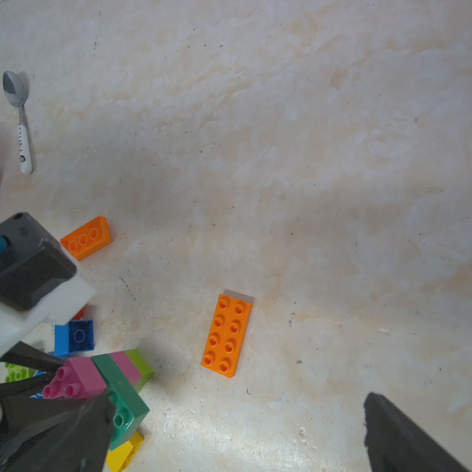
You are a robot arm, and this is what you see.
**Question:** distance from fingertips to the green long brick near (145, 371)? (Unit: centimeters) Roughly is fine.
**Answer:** 19cm

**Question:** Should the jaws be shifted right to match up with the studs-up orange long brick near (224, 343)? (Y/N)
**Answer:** N

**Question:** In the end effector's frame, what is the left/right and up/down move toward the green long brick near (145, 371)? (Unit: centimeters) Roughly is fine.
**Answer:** 9cm left, 12cm down

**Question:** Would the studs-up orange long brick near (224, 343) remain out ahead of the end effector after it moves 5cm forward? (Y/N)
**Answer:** Y

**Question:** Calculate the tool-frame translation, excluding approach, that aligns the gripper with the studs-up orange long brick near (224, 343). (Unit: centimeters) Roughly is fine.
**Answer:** 1cm left, 9cm down

